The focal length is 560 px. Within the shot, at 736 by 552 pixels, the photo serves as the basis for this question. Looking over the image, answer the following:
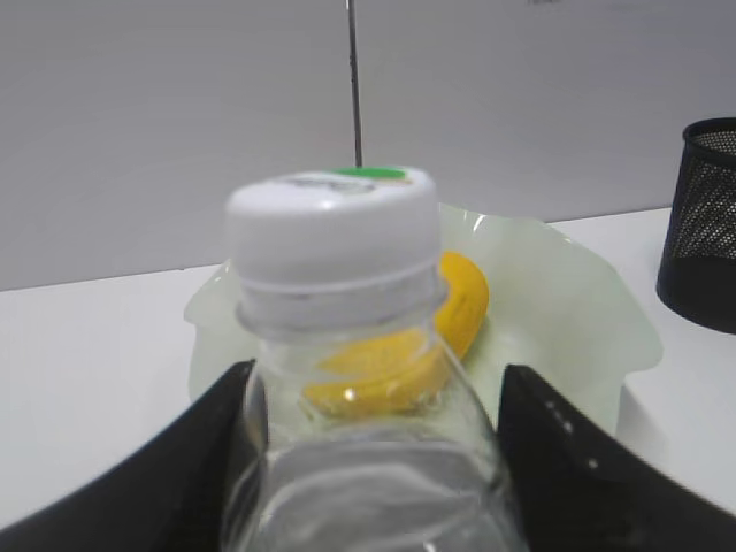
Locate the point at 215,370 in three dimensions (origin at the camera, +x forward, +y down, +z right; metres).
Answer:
(0.243, 0.049, -0.065)

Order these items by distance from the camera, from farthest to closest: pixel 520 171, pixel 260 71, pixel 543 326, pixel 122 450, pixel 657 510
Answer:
1. pixel 520 171
2. pixel 260 71
3. pixel 543 326
4. pixel 122 450
5. pixel 657 510

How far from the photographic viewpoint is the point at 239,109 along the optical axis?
377mm

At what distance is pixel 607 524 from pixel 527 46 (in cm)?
37.8

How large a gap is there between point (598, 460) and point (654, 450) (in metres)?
0.200

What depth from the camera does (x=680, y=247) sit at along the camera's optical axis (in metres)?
0.329

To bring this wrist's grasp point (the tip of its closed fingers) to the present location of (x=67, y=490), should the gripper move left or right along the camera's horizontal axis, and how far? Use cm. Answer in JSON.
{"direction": "left", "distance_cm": 13.2}

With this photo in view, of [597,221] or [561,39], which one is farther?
[597,221]

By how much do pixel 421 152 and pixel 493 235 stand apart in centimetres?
11.1

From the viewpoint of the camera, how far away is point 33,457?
264 mm

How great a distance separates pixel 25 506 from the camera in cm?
24.0

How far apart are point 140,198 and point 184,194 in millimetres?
29

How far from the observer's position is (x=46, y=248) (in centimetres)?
39.1

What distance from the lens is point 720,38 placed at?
41.4 cm

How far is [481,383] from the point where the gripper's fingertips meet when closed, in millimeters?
181

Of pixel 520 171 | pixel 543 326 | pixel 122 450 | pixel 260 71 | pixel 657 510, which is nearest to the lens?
pixel 657 510

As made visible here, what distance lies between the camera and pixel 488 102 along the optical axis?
0.408 metres

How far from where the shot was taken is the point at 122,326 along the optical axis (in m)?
0.354

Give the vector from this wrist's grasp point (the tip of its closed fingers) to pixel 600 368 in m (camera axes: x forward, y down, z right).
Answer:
(0.122, 0.016, 0.097)

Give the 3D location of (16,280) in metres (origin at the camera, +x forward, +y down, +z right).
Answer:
(0.397, 0.016, -0.244)

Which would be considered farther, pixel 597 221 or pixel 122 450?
pixel 597 221

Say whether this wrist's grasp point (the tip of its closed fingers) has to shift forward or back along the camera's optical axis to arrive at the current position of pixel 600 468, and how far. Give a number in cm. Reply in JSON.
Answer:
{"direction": "back", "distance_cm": 4.1}

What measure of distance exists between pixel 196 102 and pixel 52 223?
12.8 cm

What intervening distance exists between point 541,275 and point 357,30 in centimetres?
19.6

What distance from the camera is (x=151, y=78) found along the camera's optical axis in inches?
14.04

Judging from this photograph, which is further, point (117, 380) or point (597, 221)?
point (597, 221)

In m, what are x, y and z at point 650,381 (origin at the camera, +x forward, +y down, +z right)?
(0.287, 0.063, 0.142)
